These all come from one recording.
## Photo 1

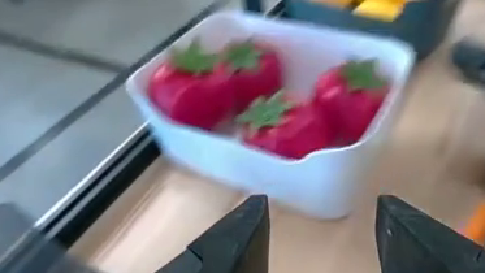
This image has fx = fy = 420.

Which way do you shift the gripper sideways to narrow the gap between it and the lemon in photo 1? right
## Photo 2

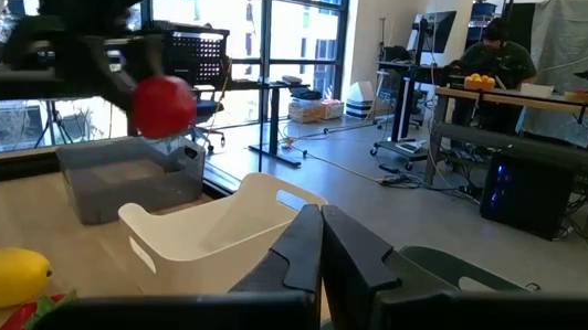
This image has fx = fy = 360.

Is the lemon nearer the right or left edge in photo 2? left
